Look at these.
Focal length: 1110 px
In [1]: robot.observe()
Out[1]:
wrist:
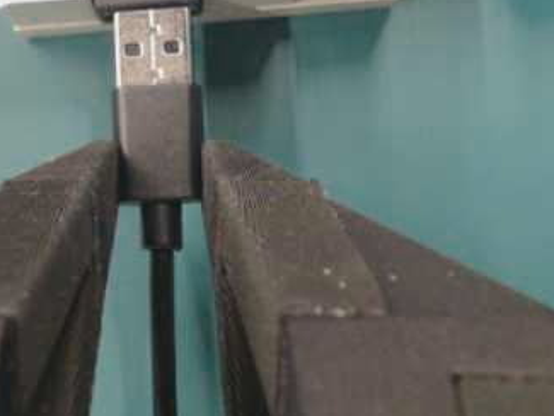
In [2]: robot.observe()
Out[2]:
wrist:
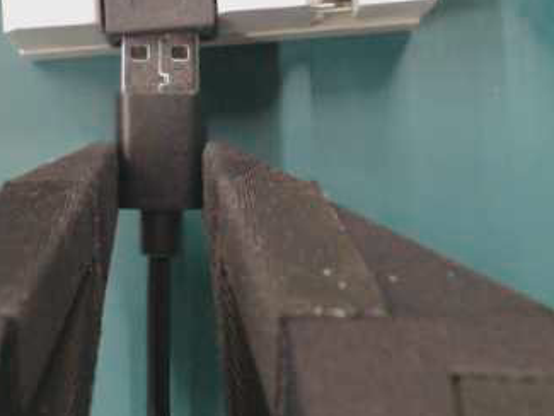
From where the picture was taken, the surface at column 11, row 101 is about 0.141 m away.
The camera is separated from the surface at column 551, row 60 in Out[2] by 0.145 m.
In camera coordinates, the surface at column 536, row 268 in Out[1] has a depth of 0.152 m.
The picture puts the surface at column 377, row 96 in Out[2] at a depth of 0.145 m.
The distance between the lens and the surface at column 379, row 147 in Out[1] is 0.152 m.
